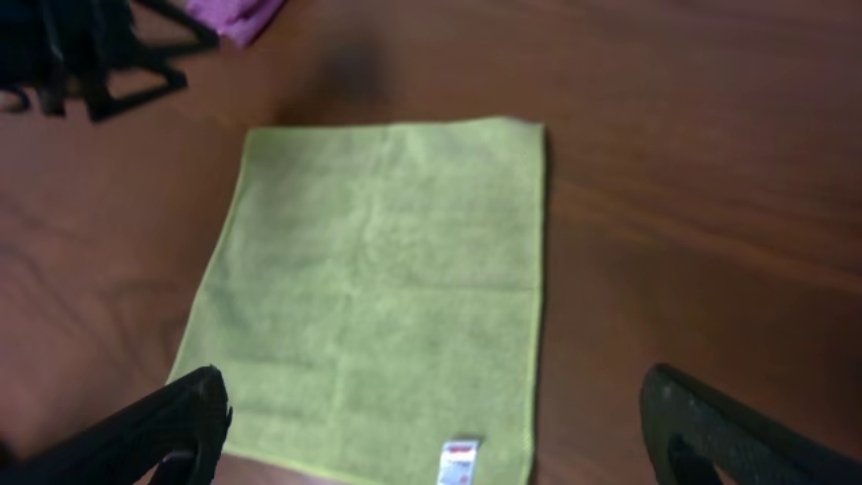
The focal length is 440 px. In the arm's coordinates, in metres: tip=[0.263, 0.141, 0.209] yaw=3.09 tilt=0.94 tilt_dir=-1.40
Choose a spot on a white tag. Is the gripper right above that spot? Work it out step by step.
White tag: pixel (459, 453)
Going straight down, the gripper lands at: (526, 443)
Gap right in the picture ~ -0.044 m
Gap up in the picture ~ -0.005 m
Picture right, in the arm's axes = (cos(yaw), sin(yaw)) = (cos(3.09), sin(3.09)) = (-0.999, 0.052)
Picture up, in the arm's axes = (-sin(yaw), cos(yaw)) = (-0.052, -0.999)
Move = gap right * picture right + gap up * picture up = -0.044 * (-0.999, 0.052) + (-0.005) * (-0.052, -0.999) = (0.044, 0.003) m
Target = tip + move = (0.263, 0.141) + (0.044, 0.003) = (0.307, 0.144) m
Length of the move = sqrt(0.044**2 + 0.003**2) = 0.044 m
Lined up (within 0.02 m)? 0.044 >= 0.02, so no
